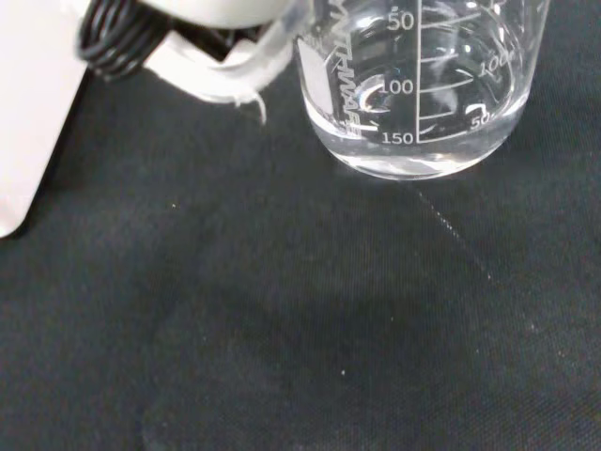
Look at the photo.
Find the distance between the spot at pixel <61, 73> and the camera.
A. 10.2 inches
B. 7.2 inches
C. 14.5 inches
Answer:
B.
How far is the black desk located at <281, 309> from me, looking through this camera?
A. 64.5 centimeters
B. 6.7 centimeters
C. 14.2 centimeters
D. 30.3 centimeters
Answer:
C.
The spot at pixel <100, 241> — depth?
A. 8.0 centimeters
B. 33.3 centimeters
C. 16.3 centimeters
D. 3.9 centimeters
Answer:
C.
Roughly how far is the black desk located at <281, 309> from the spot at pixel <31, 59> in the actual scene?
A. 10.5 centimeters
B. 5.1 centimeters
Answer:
A.
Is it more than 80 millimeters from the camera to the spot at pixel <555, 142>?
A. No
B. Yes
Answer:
B.
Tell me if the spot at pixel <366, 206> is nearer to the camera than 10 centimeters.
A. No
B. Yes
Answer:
A.
